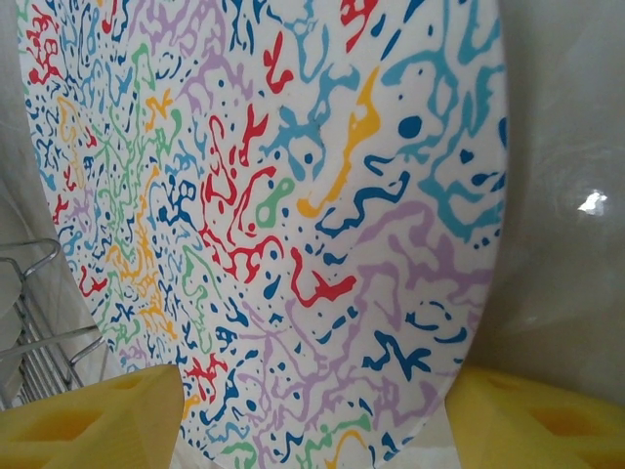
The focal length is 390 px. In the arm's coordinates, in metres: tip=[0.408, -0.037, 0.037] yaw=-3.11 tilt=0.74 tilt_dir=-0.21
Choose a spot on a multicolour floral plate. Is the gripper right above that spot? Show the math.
Multicolour floral plate: pixel (274, 173)
Spot straight below the gripper: (361, 350)
Offset right in the image ≈ -0.033 m
Offset up in the image ≈ 0.047 m
Image right, in the arm's axes = (cos(yaw), sin(yaw)) = (cos(-3.11), sin(-3.11)) = (-1.000, -0.032)
Image up, in the arm's axes = (-sin(yaw), cos(yaw)) = (0.032, -1.000)
Move = offset right × image right + offset up × image up = -0.033 × (-1.000, -0.032) + 0.047 × (0.032, -1.000) = (0.035, -0.046) m
Goal = tip + move = (0.408, -0.037) + (0.035, -0.046) = (0.443, -0.083) m
Length of the move = √(0.035² + (-0.046)²) = 0.058 m
Lined up (within 0.02 m)? 0.058 ≥ 0.02, so no
